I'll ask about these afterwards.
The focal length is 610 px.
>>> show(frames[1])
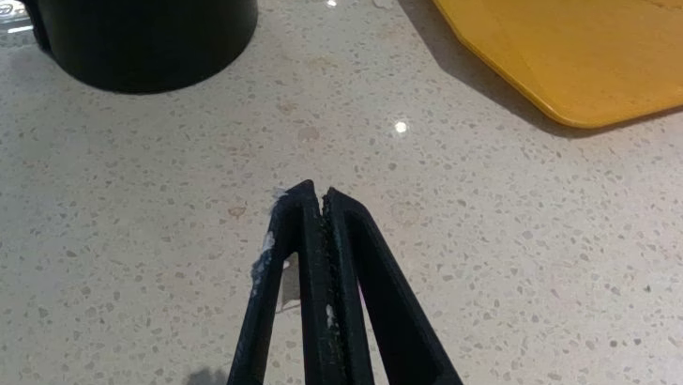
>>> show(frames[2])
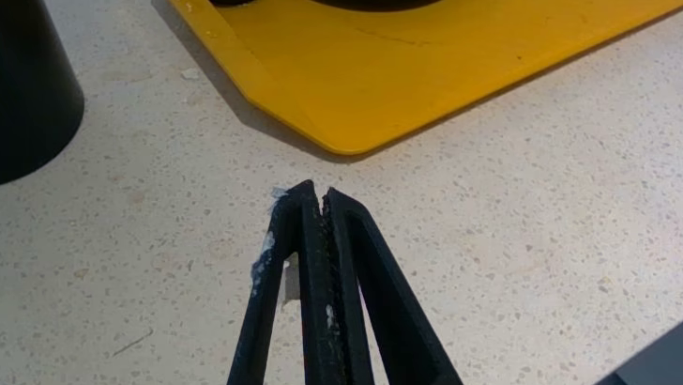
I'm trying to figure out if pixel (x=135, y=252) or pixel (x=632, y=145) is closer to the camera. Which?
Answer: pixel (x=135, y=252)
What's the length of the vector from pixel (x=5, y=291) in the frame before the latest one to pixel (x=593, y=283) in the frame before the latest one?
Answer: 28.7 centimetres
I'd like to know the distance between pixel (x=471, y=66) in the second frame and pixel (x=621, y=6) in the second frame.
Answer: 16.5 centimetres
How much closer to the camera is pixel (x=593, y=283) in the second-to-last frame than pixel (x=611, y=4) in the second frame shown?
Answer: 25.7 centimetres
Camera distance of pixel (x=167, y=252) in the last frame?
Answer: 37.3 centimetres
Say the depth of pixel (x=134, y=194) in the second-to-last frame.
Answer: 31.5 centimetres
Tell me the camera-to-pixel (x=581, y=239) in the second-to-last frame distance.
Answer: 32.5 centimetres
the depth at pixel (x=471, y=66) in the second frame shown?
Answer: 50.3 centimetres
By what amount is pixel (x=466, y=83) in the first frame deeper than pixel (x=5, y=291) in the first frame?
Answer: 10.7 centimetres
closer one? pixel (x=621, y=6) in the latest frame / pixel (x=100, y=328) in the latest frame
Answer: pixel (x=100, y=328) in the latest frame
